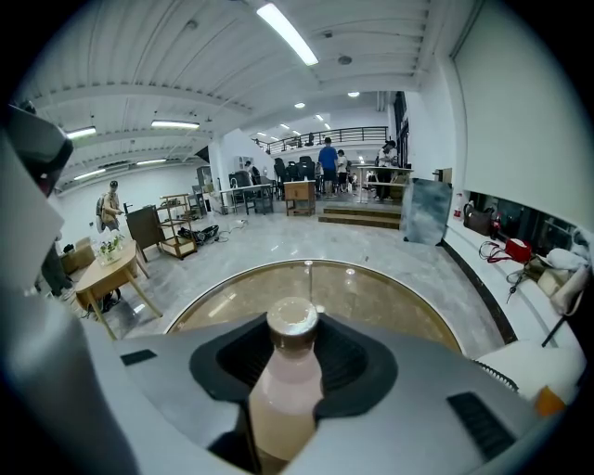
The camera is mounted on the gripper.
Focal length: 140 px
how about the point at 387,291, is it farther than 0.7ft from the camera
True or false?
true

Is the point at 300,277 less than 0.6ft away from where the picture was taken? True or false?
false

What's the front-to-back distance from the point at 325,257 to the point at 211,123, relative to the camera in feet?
Estimated 4.7ft.

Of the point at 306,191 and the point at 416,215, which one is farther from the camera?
It would be the point at 306,191.

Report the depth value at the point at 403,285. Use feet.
1.0ft, roughly.

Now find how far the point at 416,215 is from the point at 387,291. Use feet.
Looks like 5.4ft.

